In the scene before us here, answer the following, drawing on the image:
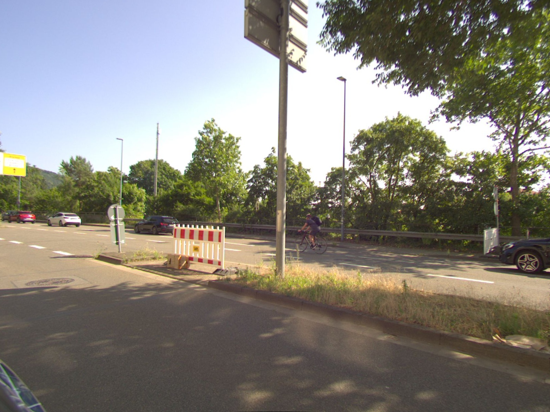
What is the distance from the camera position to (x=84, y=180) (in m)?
49.8

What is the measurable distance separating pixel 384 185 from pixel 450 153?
177 inches

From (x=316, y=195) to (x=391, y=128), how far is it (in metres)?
6.73

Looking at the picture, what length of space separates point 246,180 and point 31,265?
24.5 m

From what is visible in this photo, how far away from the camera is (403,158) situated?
23.8 metres

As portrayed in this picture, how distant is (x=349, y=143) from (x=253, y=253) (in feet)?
41.8

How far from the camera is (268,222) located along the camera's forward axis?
1053 inches

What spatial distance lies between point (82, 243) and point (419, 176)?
18576mm

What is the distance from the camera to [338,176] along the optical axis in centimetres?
2473

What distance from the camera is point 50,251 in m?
12.2

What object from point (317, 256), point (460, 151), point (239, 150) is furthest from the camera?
point (239, 150)

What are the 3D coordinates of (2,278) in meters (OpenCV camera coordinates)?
(-5.81, 1.50, 7.39)

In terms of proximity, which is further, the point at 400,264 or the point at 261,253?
the point at 261,253

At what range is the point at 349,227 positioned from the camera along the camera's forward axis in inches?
853

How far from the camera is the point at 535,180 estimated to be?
17181mm

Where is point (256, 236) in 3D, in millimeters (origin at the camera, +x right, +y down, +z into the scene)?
(-1240, 2069, 23893)

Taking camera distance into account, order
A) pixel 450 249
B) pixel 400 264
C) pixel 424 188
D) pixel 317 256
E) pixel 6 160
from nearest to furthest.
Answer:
pixel 400 264 < pixel 317 256 < pixel 450 249 < pixel 424 188 < pixel 6 160

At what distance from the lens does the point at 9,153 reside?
3728 cm

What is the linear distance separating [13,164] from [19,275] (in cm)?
3787

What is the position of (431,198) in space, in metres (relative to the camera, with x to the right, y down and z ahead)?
(8.31, -0.39, 18.08)

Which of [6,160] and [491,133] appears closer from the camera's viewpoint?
[491,133]

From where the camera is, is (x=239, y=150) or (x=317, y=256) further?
(x=239, y=150)

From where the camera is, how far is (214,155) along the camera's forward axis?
3077cm
